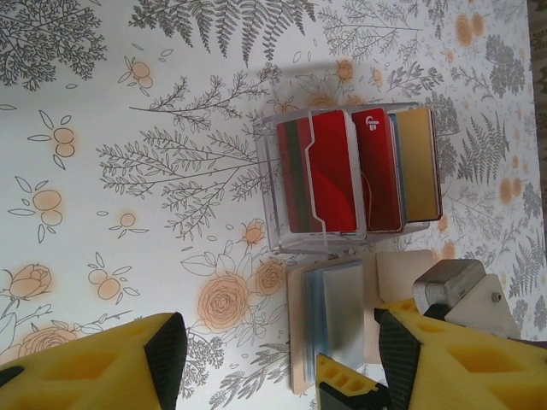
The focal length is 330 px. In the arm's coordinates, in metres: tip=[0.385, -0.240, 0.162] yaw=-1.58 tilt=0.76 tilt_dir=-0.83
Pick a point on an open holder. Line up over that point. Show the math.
Open holder: at (338, 312)
Going straight down, the gripper lands at: (152, 268)
Error right in the image ≈ 0.149 m
Error up in the image ≈ -0.050 m
Image right, in the arm's axes = (cos(yaw), sin(yaw)) = (cos(-1.58), sin(-1.58)) = (-0.009, -1.000)
Image up, in the arm's axes = (-sin(yaw), cos(yaw)) = (1.000, -0.009)
Move = error right × image right + error up × image up = 0.149 × (-0.009, -1.000) + (-0.050) × (1.000, -0.009) = (-0.051, -0.149) m
Goal = tip + move = (0.385, -0.240) + (-0.051, -0.149) = (0.334, -0.389) m
Length of the move = √((-0.051)² + (-0.149)²) = 0.157 m
Lined up before the move (within 0.02 m)? 0.157 ≥ 0.02, so no
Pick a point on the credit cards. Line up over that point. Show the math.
Credit cards: at (359, 171)
Going straight down, the gripper lands at: (152, 268)
Error right in the image ≈ 0.127 m
Error up in the image ≈ 0.064 m
Image right, in the arm's axes = (cos(yaw), sin(yaw)) = (cos(-1.58), sin(-1.58)) = (-0.009, -1.000)
Image up, in the arm's axes = (-sin(yaw), cos(yaw)) = (1.000, -0.009)
Move = error right × image right + error up × image up = 0.127 × (-0.009, -1.000) + 0.064 × (1.000, -0.009) = (0.063, -0.128) m
Goal = tip + move = (0.385, -0.240) + (0.063, -0.128) = (0.448, -0.368) m
Length of the move = √(0.063² + (-0.128)²) = 0.143 m
Lined up before the move (within 0.02 m)? 0.143 ≥ 0.02, so no
